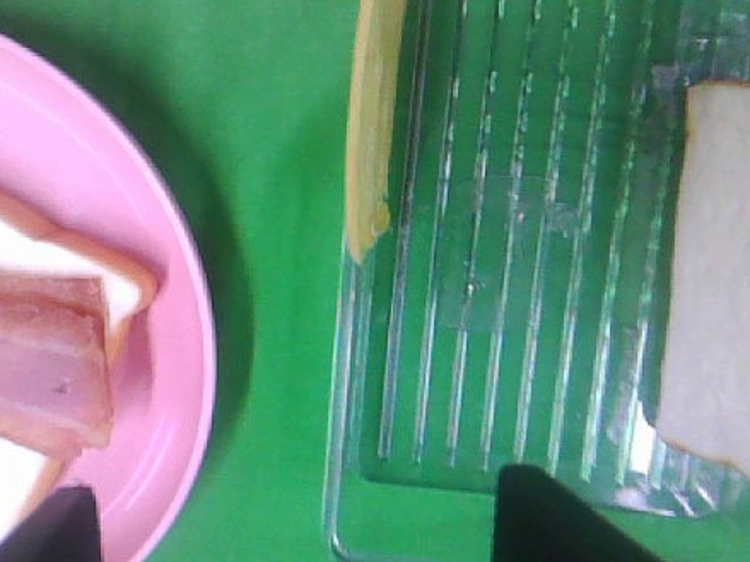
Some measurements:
Sweeping sideways from the photo's centre, which direction gets you to the edge without ever passing the bacon strip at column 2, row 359, left or right?
Right.

To slip past the bacon strip without contact, should the gripper travel along the right or left part of the frame?
Right.

